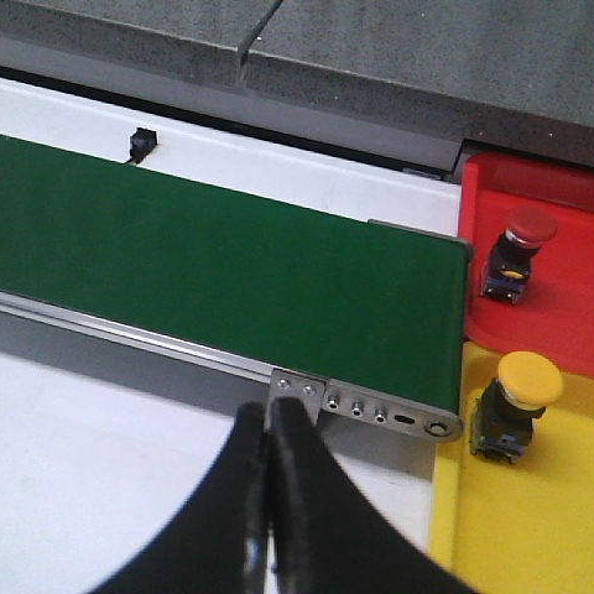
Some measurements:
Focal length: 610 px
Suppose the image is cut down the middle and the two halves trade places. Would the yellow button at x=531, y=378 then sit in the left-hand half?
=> Yes.
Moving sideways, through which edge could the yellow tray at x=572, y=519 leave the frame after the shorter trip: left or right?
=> Right.
